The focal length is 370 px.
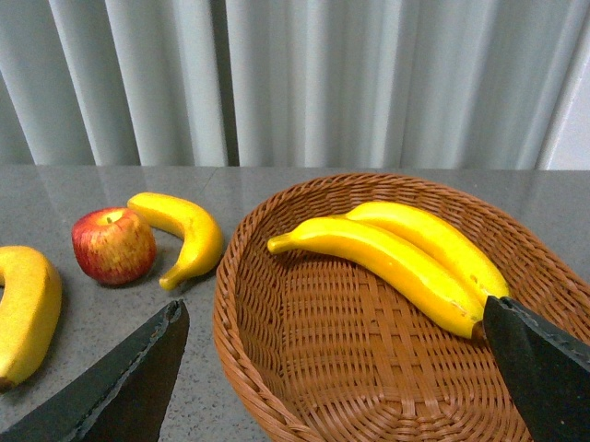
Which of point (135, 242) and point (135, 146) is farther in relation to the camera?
point (135, 146)

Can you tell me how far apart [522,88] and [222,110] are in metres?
0.489

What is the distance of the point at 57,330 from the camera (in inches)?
12.08

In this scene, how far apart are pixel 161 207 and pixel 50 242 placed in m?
0.138

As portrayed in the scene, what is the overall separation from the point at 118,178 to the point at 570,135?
2.457 ft

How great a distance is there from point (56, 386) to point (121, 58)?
485 millimetres

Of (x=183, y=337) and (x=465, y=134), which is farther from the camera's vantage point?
(x=465, y=134)

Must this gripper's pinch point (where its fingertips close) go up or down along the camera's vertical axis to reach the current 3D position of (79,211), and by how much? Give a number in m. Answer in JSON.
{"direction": "up", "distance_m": 0.042}

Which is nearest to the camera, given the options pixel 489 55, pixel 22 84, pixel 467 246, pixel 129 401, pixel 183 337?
pixel 129 401

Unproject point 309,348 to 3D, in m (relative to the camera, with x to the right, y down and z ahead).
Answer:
(0.010, 0.094, 0.279)

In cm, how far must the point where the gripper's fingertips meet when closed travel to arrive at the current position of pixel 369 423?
16.9

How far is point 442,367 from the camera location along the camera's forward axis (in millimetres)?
264

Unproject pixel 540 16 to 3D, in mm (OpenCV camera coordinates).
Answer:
(359, -307, 533)

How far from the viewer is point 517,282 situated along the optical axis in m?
0.312

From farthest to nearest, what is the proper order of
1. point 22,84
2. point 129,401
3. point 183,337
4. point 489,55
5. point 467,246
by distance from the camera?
point 22,84, point 489,55, point 467,246, point 183,337, point 129,401

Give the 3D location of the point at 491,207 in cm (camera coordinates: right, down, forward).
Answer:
(19.4, -1.8, 36.1)

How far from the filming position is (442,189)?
0.393 m

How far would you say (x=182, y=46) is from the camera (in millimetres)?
566

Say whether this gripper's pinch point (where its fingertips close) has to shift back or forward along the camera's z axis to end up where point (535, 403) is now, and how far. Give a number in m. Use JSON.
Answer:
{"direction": "back", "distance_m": 0.018}

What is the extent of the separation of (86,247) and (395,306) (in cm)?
27.9

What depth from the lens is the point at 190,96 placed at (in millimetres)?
605

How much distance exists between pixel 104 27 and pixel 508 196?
66.9 centimetres

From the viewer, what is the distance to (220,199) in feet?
1.724

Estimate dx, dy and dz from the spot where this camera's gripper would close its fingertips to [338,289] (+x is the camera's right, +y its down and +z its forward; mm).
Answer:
(32, 37, 237)

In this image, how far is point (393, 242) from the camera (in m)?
0.335

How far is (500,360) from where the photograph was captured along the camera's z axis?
3.68 inches

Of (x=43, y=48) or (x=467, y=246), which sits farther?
(x=43, y=48)
